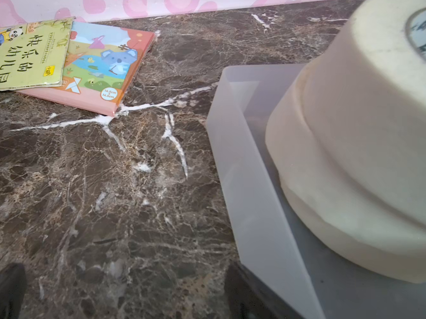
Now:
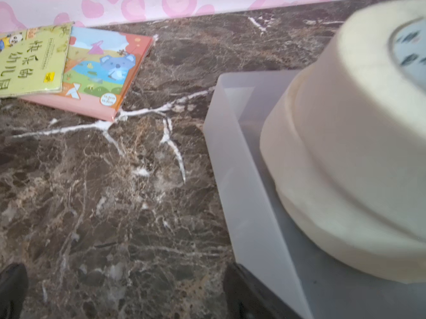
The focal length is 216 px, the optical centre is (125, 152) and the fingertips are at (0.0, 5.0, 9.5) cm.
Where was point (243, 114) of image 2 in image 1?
[248, 108]
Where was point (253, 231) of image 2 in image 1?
[259, 226]
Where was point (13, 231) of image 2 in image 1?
[10, 226]
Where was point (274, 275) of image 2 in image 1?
[279, 274]
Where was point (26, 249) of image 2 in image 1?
[23, 245]
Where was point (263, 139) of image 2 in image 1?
[269, 134]
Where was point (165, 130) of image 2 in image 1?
[167, 125]
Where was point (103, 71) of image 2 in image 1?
[105, 66]
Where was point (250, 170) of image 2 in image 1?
[256, 164]
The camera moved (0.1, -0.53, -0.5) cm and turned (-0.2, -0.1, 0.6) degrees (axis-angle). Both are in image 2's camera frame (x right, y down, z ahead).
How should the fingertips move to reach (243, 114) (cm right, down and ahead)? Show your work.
Match in image 1: (248, 108)
Lens distortion: small
Without the rotation = (248, 108) rotated by (0.2, 0.1, -0.6) degrees = (248, 106)
Shift in y = 106 − 114 = -8 px, too small to triangulate
Depth by eye ≈ 20.8 cm
Right of the camera ≈ 11.5 cm
Down from the camera ≈ -3.5 cm
Offset = (right, down, depth) − fingertips = (11.5, -3.5, 20.8) − (0.0, 5.0, 9.5) = (11.5, -8.5, 11.3) cm
If I closed now, would that point be between the fingertips? no
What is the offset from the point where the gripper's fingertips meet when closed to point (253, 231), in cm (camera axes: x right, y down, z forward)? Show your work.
Match in image 1: (259, 226)
Lens distortion: small
Without the rotation = (259, 226) rotated by (0.2, 0.1, -0.6) degrees = (260, 224)
Shift in x = 260 − 253 = 7 px, too small to triangulate
Depth by eye ≈ 12.9 cm
Right of the camera ≈ 7.7 cm
Down from the camera ≈ 4.4 cm
Offset = (right, down, depth) − fingertips = (7.7, 4.4, 12.9) − (0.0, 5.0, 9.5) = (7.7, -0.6, 3.4) cm
If I closed now, would that point be between the fingertips? no
